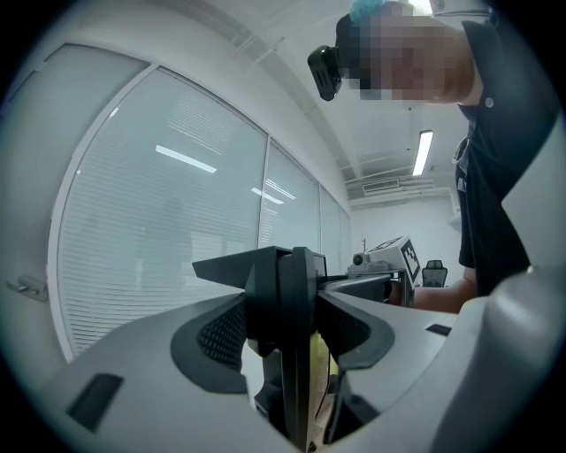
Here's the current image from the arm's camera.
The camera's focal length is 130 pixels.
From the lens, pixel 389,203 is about 2463 mm away.
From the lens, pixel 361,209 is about 2755 mm away.
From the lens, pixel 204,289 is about 626 mm away.
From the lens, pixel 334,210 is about 2054 mm away.
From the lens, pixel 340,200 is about 2312 mm away.
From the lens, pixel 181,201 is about 574 mm away.
